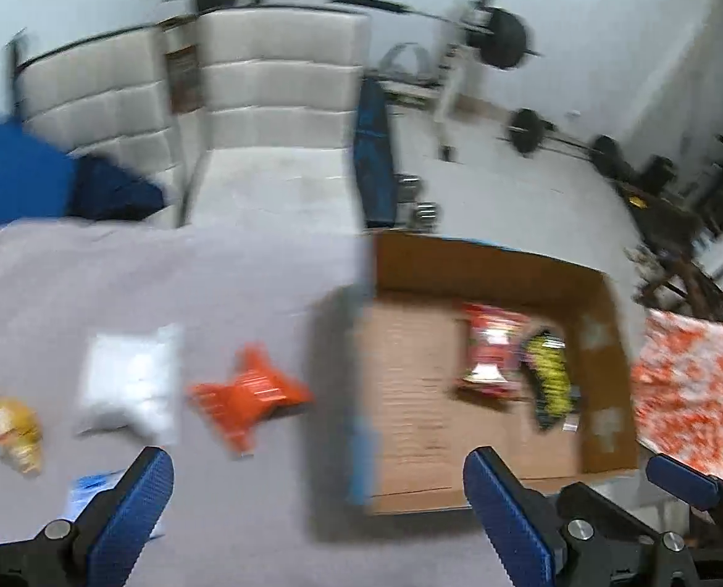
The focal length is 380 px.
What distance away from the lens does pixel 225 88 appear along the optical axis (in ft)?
2.51

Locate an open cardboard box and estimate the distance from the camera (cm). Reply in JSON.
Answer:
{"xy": [427, 437], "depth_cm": 35.2}

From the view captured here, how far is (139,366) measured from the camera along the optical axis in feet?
0.95

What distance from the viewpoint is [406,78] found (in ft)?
5.98

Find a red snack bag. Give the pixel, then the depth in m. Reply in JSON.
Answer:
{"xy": [490, 349], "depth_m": 0.392}

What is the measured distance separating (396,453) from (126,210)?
74.3 centimetres

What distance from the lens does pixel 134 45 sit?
57.4cm

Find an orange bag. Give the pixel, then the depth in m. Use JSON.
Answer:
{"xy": [249, 395], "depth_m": 0.317}

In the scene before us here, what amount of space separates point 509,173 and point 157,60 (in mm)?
1745

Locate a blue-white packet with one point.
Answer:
[89,491]

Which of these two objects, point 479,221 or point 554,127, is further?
point 554,127

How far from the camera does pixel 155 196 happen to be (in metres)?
0.74

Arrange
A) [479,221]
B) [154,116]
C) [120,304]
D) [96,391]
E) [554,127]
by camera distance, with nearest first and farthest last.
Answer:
[96,391] < [120,304] < [154,116] < [479,221] < [554,127]

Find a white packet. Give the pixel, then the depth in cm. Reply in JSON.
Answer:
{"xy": [132, 383], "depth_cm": 27.8}

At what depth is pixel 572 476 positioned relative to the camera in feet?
1.17

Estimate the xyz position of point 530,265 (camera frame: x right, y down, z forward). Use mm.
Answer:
(187, -35, 385)

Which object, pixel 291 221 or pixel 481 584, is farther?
pixel 291 221

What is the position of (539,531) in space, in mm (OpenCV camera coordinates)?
(41, 49, 63)

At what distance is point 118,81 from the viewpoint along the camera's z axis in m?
0.62

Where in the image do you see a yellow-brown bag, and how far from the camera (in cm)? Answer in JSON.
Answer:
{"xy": [18, 432], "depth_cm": 23.6}

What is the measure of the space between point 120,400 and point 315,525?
0.690ft

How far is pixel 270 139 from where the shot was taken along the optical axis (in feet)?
2.98

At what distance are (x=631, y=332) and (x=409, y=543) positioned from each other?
6.002 feet
